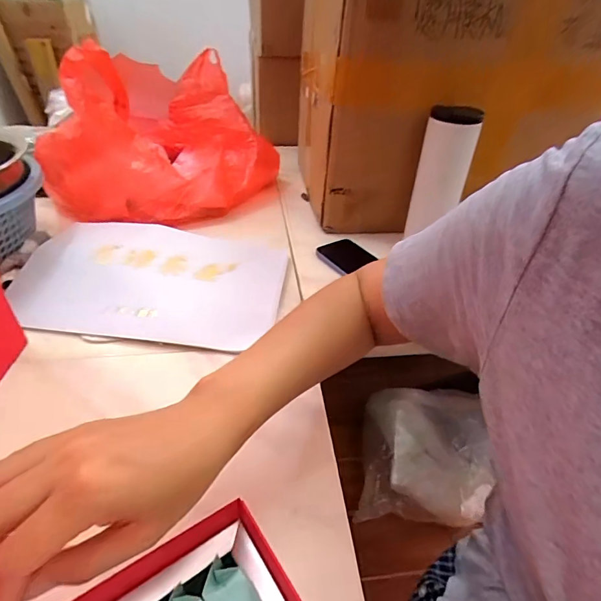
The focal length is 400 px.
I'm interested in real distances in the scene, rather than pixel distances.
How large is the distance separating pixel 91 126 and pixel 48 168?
121 millimetres

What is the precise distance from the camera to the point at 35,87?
7.040 feet

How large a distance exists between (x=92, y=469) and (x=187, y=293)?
0.357 meters

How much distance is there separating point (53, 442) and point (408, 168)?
23.64 inches

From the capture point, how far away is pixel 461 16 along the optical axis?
1.677ft

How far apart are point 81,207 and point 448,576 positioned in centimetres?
74.3

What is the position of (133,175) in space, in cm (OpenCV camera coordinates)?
(-27.6, -20.7, 66.5)

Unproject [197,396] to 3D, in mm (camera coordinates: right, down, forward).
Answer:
(-64, 60, 252)

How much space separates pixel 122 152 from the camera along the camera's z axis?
2.124ft

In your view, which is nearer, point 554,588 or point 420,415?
point 554,588

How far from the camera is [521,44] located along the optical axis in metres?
0.540

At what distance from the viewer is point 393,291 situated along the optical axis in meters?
0.314

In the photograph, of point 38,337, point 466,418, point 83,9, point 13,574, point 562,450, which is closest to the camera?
point 13,574

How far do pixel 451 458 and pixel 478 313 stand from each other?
3.052 ft

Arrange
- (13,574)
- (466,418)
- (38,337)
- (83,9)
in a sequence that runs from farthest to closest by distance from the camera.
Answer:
(83,9)
(466,418)
(38,337)
(13,574)

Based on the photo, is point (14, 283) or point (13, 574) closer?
point (13, 574)

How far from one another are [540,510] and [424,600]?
267mm

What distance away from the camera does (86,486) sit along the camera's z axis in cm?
18.5

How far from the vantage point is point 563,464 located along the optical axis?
0.204 meters

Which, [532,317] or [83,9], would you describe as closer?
[532,317]

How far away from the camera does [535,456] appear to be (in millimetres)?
217

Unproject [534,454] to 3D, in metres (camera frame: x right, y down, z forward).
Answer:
(0.127, 0.084, 0.217)

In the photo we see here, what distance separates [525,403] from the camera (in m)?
0.220
